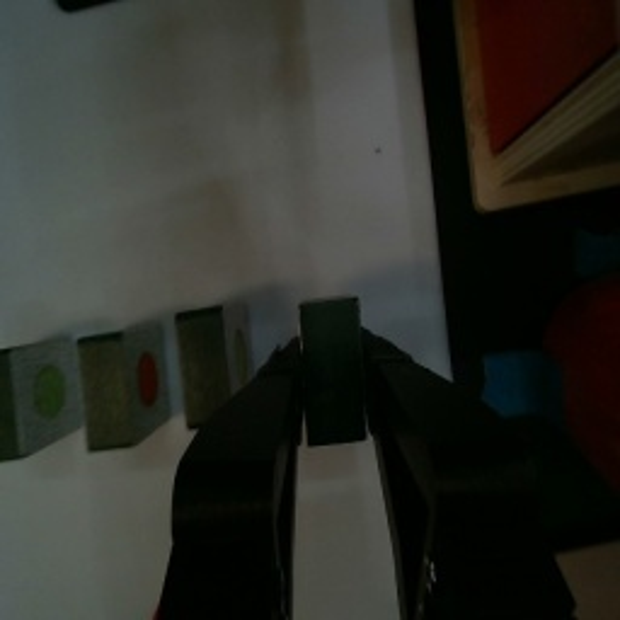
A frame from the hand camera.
Determine whether the spot at (371, 224) is located at a distance greater than 7 centimeters from the camera. True or false?
=> true
Determine whether the spot at (93, 185) is located at a distance greater than 30 centimeters from the camera. True or false?
=> false
Determine whether the spot at (262, 69) is located at a distance greater than 30 centimeters from the camera. True or false?
=> false
Determine whether the spot at (141, 286) is located at a distance greater than 30 centimeters from the camera. True or false?
=> false
